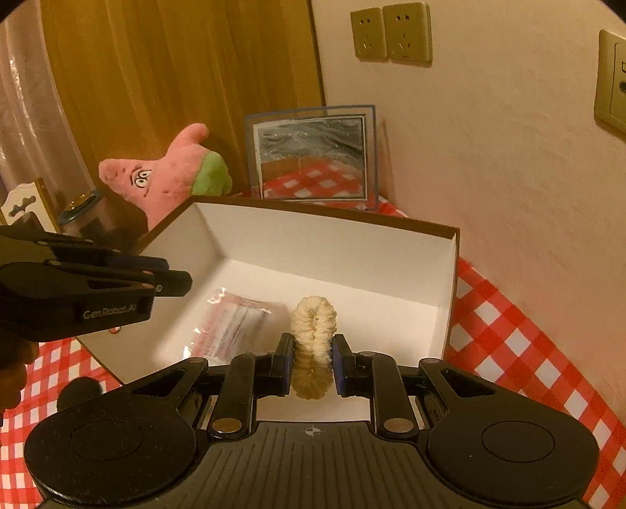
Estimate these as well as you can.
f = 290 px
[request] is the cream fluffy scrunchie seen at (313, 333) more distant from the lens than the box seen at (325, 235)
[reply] Nope.
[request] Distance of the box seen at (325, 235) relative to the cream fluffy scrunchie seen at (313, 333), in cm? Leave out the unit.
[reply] 19.4
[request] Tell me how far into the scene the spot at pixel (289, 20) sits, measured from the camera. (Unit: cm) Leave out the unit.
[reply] 40.3
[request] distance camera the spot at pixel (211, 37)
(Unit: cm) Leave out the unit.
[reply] 37.2
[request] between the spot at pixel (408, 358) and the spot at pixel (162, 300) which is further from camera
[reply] spot at pixel (162, 300)
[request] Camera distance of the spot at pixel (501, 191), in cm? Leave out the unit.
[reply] 27.4
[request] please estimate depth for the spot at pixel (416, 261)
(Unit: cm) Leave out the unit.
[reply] 28.6
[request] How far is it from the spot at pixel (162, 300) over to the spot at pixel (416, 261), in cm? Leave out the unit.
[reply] 31.9
